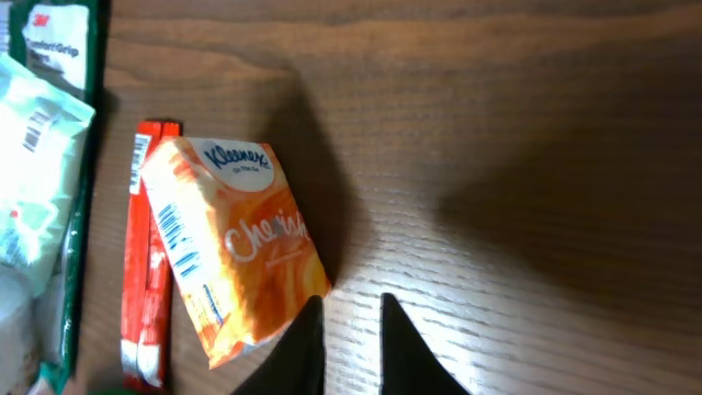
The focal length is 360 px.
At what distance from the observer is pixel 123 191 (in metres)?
0.216

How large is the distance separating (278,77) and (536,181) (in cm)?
11.3

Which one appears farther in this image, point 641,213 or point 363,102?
point 363,102

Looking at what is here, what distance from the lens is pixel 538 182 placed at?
4.49 inches

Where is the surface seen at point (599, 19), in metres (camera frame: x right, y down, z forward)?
(0.075, -0.052, 0.104)

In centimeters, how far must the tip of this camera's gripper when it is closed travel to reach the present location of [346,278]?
5.3

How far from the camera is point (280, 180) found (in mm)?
149

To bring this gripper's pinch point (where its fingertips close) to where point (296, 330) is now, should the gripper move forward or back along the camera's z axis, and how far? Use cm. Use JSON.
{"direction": "back", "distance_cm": 1.8}

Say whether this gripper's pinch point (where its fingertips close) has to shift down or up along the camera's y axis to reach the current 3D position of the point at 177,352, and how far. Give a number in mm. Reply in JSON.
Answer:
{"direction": "down", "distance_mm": 55}

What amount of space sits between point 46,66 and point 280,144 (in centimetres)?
17.8

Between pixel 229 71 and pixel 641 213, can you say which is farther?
pixel 229 71

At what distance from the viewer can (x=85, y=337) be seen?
24.5 centimetres

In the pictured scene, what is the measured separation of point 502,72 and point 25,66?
0.291 metres

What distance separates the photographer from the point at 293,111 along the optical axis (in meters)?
0.156

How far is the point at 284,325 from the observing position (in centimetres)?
11.8

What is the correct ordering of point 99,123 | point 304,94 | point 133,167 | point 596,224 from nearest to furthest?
point 596,224 < point 304,94 < point 133,167 < point 99,123

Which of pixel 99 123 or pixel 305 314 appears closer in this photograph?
pixel 305 314

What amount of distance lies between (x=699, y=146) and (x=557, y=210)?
3.8 cm

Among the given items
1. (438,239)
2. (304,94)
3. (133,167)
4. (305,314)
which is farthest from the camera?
(133,167)

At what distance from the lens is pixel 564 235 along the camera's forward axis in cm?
11.1

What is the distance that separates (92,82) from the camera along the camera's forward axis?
21.4 cm

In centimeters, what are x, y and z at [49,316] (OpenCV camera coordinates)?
(-20.4, 8.3, 24.1)

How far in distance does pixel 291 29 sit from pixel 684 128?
0.463 feet

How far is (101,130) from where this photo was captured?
0.223 m

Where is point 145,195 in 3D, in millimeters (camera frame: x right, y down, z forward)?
(-110, 0, 193)

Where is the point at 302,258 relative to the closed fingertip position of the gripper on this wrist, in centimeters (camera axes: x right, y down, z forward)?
(-1.7, -1.1, 4.3)

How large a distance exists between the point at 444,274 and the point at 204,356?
0.141m
